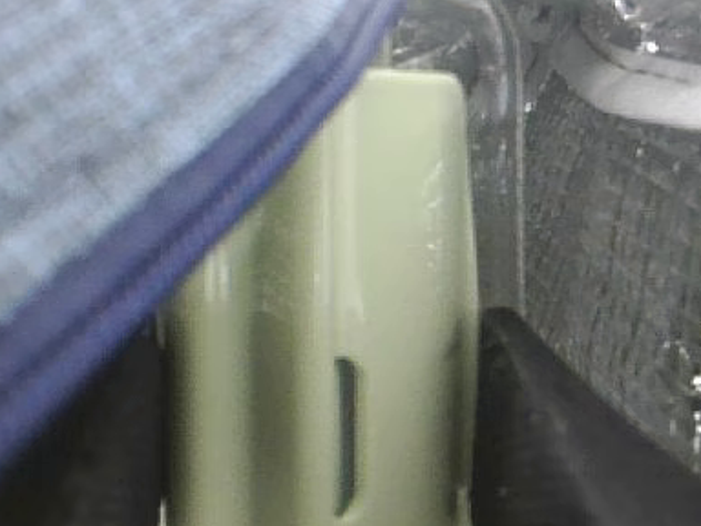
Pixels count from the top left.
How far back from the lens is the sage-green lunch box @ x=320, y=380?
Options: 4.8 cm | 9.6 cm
9.6 cm
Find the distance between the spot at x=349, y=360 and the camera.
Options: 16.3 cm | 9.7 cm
9.7 cm
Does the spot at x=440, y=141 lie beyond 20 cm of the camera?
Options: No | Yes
No
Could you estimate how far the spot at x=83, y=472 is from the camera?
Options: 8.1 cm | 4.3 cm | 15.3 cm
8.1 cm
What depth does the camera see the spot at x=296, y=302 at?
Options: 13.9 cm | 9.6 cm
9.6 cm
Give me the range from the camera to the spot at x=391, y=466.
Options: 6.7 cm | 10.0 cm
10.0 cm
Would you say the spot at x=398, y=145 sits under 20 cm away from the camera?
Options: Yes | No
Yes
